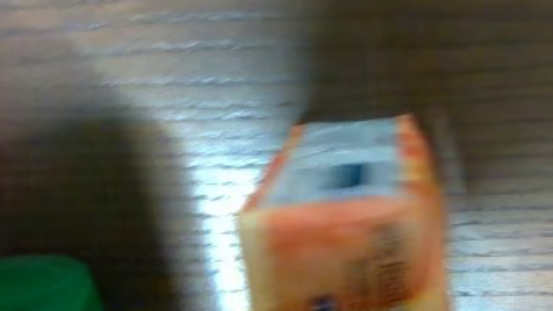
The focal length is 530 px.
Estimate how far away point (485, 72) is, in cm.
10.7
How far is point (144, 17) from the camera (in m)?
0.107
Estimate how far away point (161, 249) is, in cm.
12.2
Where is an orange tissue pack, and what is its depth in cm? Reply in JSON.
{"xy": [341, 218], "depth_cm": 7.1}
